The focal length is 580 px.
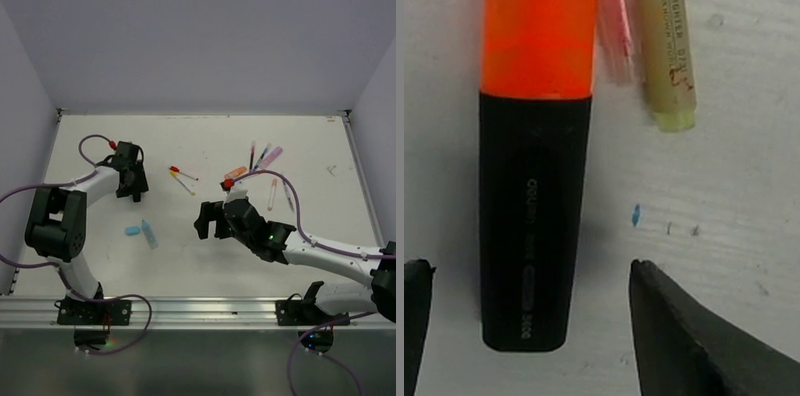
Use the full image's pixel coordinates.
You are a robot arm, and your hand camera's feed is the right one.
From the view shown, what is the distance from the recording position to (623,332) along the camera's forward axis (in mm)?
178

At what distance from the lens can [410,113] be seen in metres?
0.146

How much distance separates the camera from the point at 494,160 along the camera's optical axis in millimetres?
139

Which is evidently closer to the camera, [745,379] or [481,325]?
[745,379]

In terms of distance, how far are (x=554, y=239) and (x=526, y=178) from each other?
18 millimetres

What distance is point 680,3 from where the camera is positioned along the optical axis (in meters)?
0.142

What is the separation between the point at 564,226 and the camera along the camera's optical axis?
5.81 inches

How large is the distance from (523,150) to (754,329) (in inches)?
3.80

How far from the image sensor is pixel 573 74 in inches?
5.27

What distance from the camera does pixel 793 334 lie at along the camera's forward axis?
18.7 centimetres

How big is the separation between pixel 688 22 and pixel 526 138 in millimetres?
52

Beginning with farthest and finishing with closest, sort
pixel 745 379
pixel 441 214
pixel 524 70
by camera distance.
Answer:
pixel 441 214
pixel 524 70
pixel 745 379

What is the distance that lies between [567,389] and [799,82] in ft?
0.373

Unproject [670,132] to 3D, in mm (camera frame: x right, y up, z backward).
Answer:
(18, 17, -155)

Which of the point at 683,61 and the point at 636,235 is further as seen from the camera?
the point at 636,235

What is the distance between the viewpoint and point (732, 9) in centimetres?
14.9

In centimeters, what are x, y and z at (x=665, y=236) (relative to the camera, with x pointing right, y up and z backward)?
(1.8, -1.1, -16.9)
